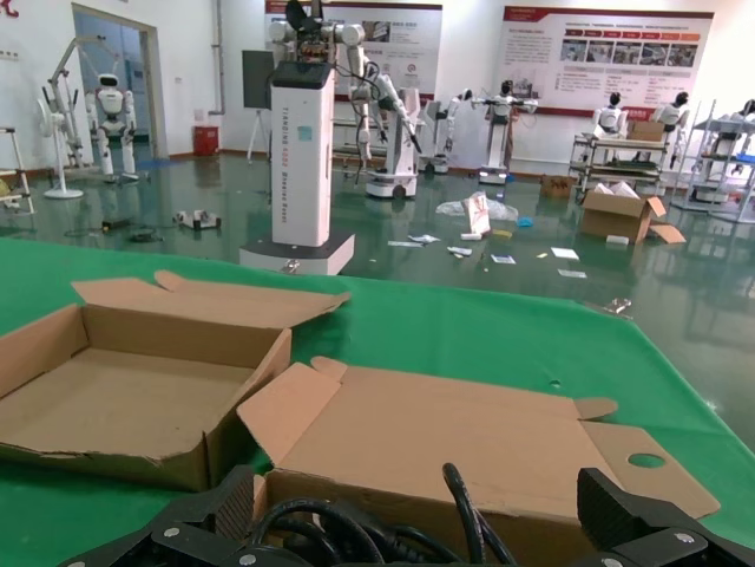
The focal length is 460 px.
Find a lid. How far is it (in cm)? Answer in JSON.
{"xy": [319, 419], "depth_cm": 37.6}
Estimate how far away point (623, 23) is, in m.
5.811
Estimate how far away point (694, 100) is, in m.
5.863
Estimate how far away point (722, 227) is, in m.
5.287
